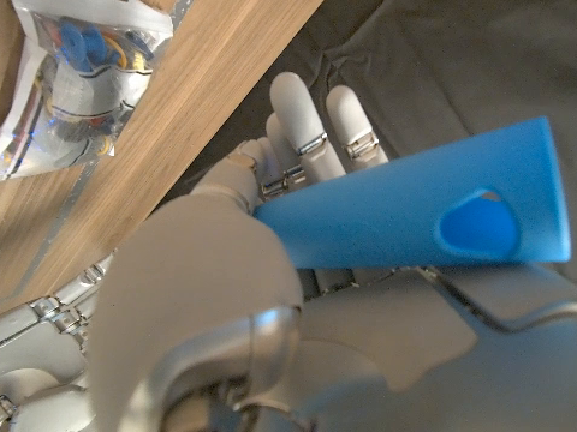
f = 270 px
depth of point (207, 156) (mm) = 595
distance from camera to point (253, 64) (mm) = 433
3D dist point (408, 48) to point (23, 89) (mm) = 457
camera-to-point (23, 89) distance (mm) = 189
